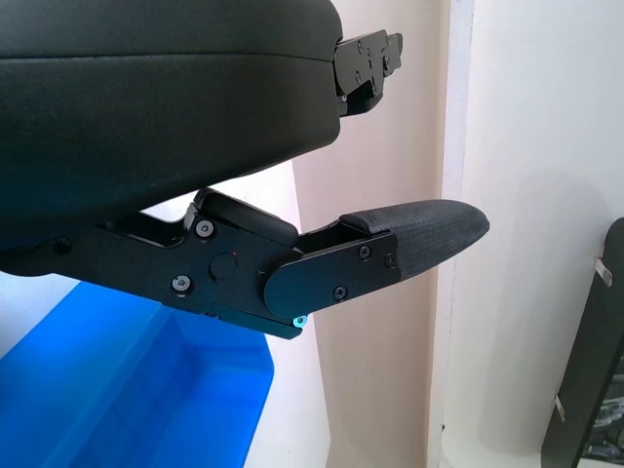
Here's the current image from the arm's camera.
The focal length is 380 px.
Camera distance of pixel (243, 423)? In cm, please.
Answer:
27.3 cm
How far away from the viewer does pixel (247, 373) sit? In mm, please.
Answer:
304 mm
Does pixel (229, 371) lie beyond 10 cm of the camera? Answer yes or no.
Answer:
yes
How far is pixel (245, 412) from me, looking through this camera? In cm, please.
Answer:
27.9 cm
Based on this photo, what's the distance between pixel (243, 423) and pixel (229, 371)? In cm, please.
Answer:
4.5 cm
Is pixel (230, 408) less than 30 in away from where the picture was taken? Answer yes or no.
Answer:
yes
